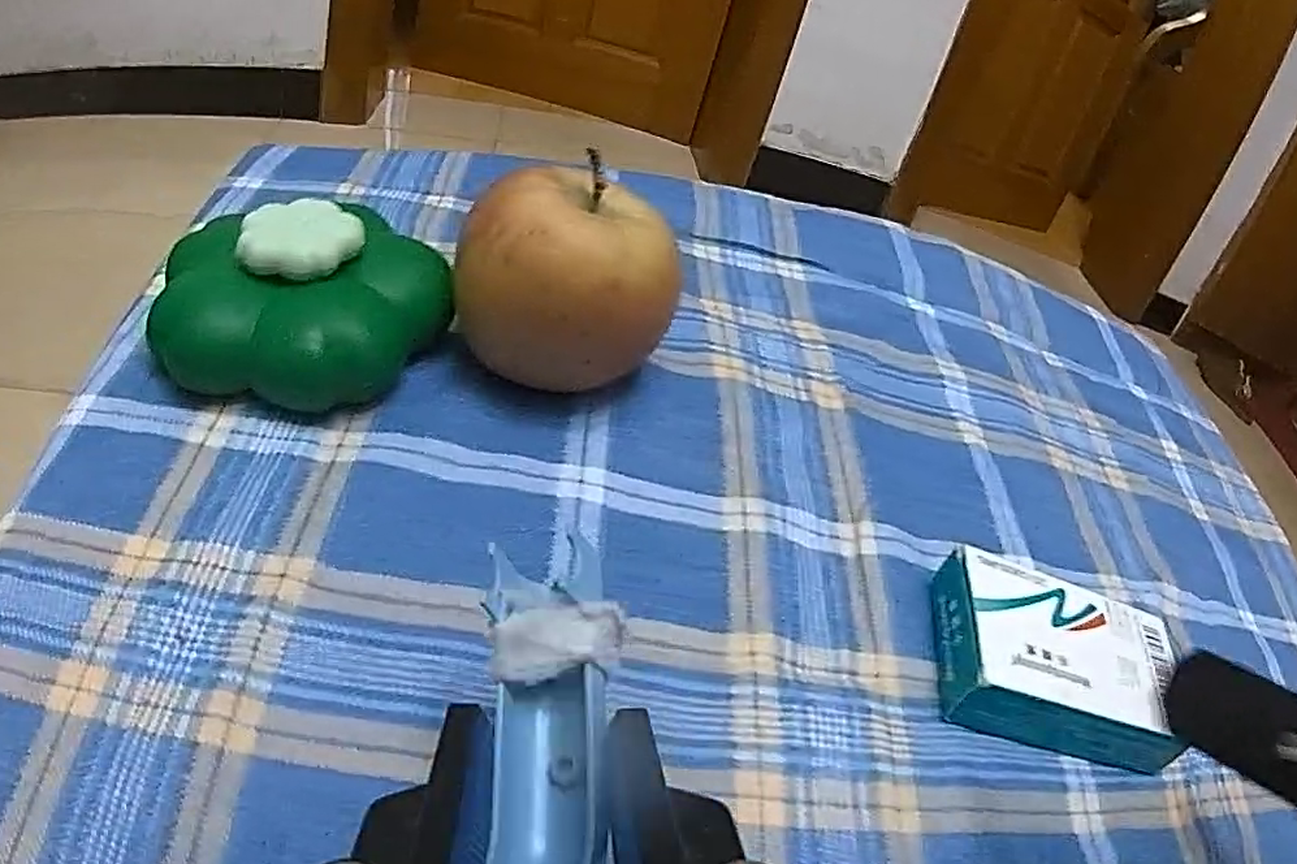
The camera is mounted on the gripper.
If the apple at (569, 277) were put where the white wad at (556, 642) is and the white wad at (556, 642) where the apple at (569, 277) is, would the white wad at (556, 642) be moving away from the camera? Answer: Yes.
Would pulling the green flower-shaped container at (295, 303) to the right bring it closer to the centre of the photo? Answer: Yes.
